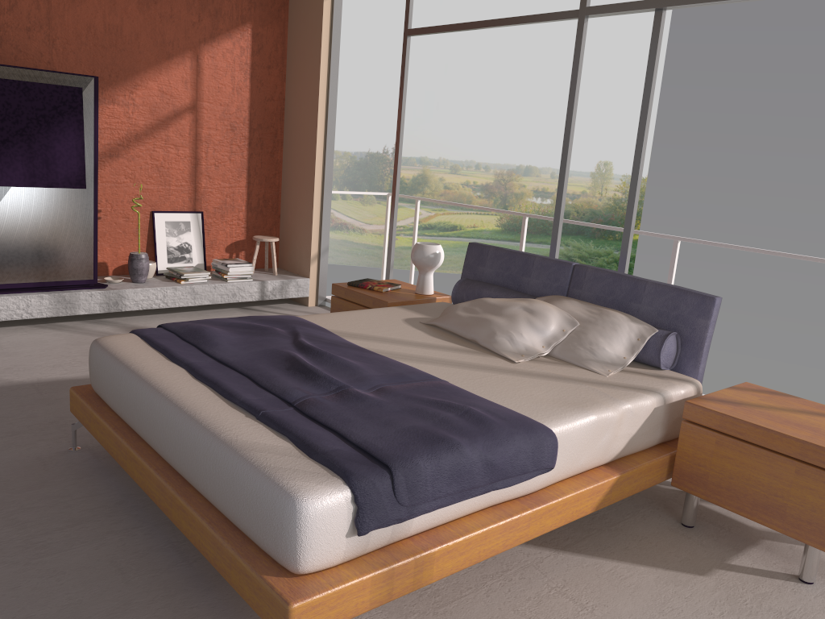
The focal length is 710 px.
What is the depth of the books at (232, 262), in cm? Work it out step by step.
Endpoints: (212, 263), (249, 262)
Real size ≈ 33.6 cm
Size in the image = √((249 - 212)² + (263 - 262)²) = 37 px
Depth = focal length × real size / size in the image = 710 × 33.6 / 37 = 644.8 cm
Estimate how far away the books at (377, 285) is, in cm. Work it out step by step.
Endpoints: (348, 282), (400, 287)
Real size ≈ 36.5 cm
Size in the image = √((400 - 348)² + (287 - 282)²) = 52 px
Depth = focal length × real size / size in the image = 710 × 36.5 / 52 = 498.4 cm
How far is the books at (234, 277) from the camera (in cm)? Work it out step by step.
Endpoints: (211, 274), (253, 278)
Real size ≈ 37.7 cm
Size in the image = √((253 - 211)² + (278 - 274)²) = 42 px
Depth = focal length × real size / size in the image = 710 × 37.7 / 42 = 637.3 cm
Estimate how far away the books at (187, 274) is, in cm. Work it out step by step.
Endpoints: (164, 274), (210, 273)
Real size ≈ 38.8 cm
Size in the image = √((210 - 164)² + (274 - 273)²) = 46 px
Depth = focal length × real size / size in the image = 710 × 38.8 / 46 = 598.9 cm
